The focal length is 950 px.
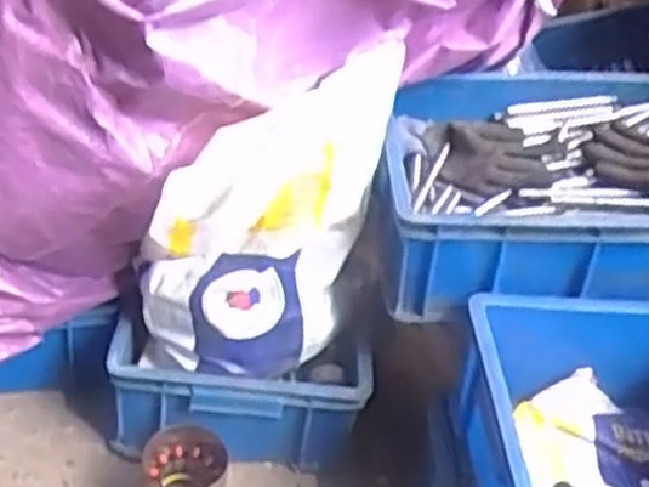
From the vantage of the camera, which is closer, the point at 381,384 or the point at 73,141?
the point at 73,141

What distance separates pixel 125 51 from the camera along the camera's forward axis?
2.721 feet

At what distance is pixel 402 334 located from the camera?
105.8cm

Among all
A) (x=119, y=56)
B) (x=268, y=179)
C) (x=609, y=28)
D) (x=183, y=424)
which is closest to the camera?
(x=119, y=56)

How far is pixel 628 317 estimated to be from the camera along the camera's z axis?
101.9 cm

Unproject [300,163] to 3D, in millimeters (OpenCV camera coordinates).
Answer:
(-25, -83, 983)

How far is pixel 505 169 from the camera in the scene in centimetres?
108.6

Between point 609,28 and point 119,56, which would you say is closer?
point 119,56

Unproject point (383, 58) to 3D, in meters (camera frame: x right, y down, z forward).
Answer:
(0.059, -0.184, 0.947)

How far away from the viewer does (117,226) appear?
3.224ft

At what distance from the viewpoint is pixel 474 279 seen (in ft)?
3.250

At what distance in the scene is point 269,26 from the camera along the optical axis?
946 mm

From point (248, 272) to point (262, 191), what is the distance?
9.2cm

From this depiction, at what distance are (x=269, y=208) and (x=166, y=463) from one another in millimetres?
306

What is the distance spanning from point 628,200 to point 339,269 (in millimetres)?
314

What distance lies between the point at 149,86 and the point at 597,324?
526mm

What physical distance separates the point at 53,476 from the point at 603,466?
610 mm

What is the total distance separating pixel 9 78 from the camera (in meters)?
0.879

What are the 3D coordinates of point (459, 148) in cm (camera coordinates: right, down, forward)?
(15.5, -11.0, 110.9)

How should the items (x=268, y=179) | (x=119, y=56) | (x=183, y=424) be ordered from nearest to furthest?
(x=119, y=56) → (x=268, y=179) → (x=183, y=424)

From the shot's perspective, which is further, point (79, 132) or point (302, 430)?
point (302, 430)

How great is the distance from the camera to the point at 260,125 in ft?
3.010

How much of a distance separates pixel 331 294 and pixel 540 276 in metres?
0.235
